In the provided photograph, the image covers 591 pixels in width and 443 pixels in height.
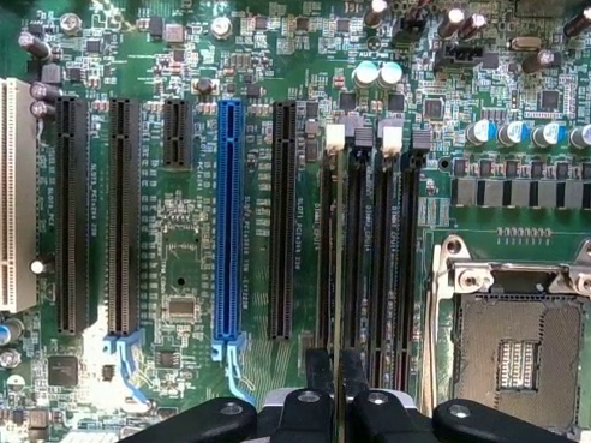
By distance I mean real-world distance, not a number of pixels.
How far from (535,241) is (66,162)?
0.183 metres

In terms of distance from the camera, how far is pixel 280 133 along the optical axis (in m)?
0.175

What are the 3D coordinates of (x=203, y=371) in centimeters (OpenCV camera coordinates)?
(-3.7, 6.0, 18.7)

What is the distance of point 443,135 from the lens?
0.606 feet

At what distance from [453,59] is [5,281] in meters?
0.184

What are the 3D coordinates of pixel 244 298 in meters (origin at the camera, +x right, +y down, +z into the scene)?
(-0.020, 0.030, 0.186)

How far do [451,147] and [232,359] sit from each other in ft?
0.382

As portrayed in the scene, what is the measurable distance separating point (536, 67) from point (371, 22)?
0.065m

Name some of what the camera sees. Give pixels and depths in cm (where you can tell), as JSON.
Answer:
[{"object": "blue socket", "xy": [228, 217], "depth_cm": 17.6}, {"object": "open CPU socket", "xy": [519, 357], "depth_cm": 18.8}, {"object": "ram", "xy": [338, 298]}]

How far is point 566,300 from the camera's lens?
0.186 metres

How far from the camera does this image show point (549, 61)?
0.568 feet

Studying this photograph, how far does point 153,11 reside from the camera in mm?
182

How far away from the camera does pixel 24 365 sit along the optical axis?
0.186 metres

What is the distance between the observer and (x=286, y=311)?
7.09 inches

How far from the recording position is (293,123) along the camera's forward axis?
0.176 meters
